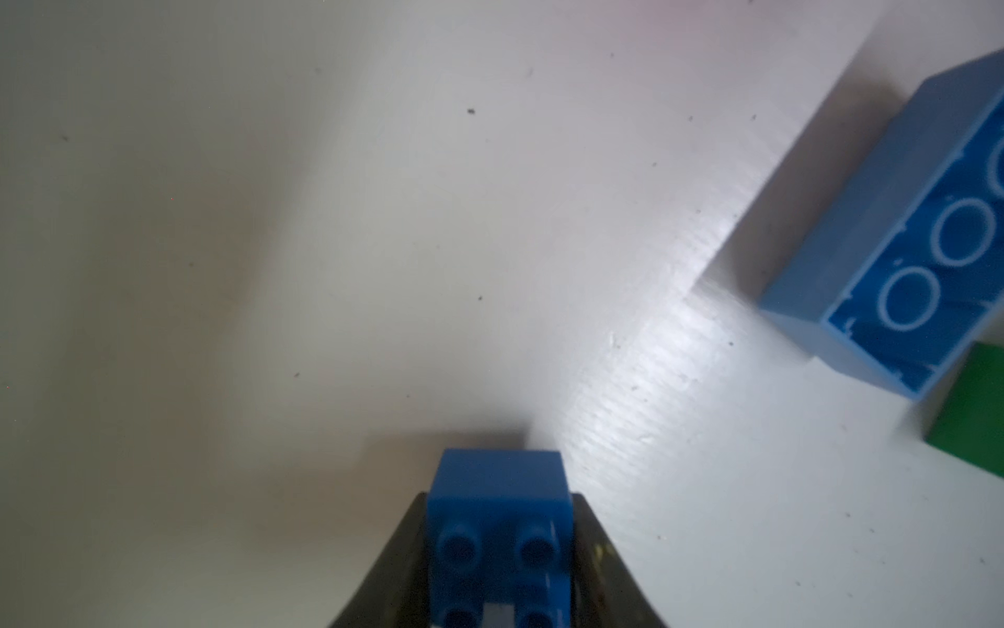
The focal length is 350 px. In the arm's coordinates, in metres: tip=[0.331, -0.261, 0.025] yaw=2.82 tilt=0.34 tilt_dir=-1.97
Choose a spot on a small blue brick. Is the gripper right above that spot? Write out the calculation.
Small blue brick: at (499, 522)
Where the gripper would land: (501, 510)
Offset right in the picture ~ -0.001 m
Offset up in the picture ~ 0.012 m, after correcting for the viewing angle (in raw pixels, the point is below the landing spot)
Picture right, in the arm's axes = (cos(yaw), sin(yaw)) = (cos(2.82), sin(2.82)) = (-0.949, 0.316)
Picture up, in the arm's axes = (-sin(yaw), cos(yaw)) = (-0.316, -0.949)
Move = offset right * picture right + offset up * picture up = -0.001 * (-0.949, 0.316) + 0.012 * (-0.316, -0.949) = (-0.003, -0.012) m
Goal = tip + move = (0.331, -0.261) + (-0.003, -0.012) = (0.328, -0.273) m
Length of the move = sqrt((-0.003)**2 + (-0.012)**2) = 0.012 m
Lined up (within 0.02 m)? 0.012 < 0.02, so yes
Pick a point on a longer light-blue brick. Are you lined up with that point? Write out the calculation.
Longer light-blue brick: at (880, 228)
Where the gripper would land: (501, 510)
Offset right in the picture ~ 0.079 m
Offset up in the picture ~ 0.070 m
Picture right, in the arm's axes = (cos(yaw), sin(yaw)) = (cos(2.82), sin(2.82)) = (-0.949, 0.316)
Picture up, in the arm's axes = (-sin(yaw), cos(yaw)) = (-0.316, -0.949)
Move = offset right * picture right + offset up * picture up = 0.079 * (-0.949, 0.316) + 0.070 * (-0.316, -0.949) = (-0.097, -0.041) m
Goal = tip + move = (0.331, -0.261) + (-0.097, -0.041) = (0.234, -0.302) m
Length of the move = sqrt((-0.097)**2 + (-0.041)**2) = 0.105 m
Lined up (within 0.02 m)? 0.105 >= 0.02, so no
